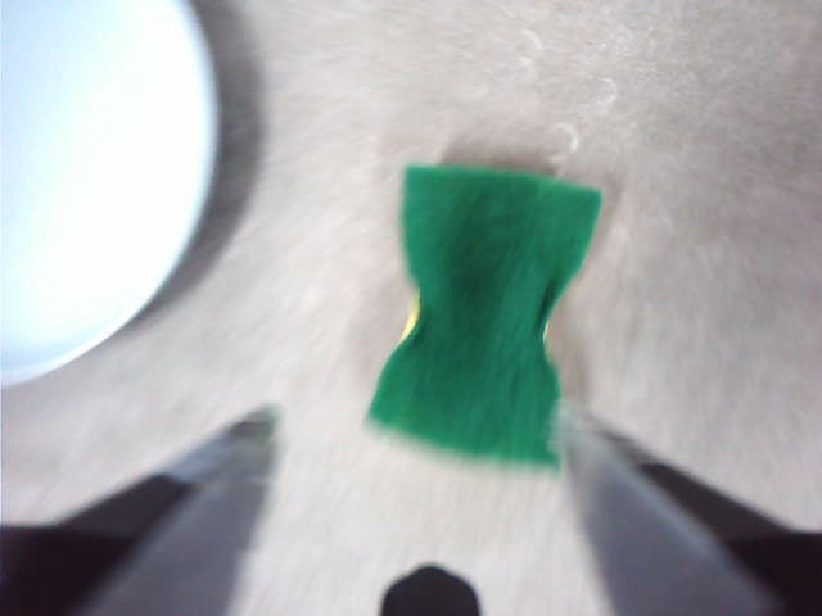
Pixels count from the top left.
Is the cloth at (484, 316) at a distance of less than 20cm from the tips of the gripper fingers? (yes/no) Yes.
